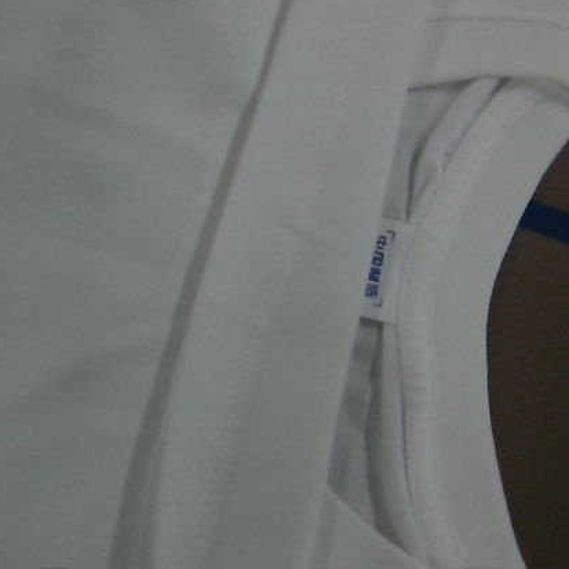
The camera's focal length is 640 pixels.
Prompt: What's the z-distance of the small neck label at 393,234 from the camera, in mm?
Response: about 188 mm

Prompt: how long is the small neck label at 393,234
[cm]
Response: about 3.0 cm

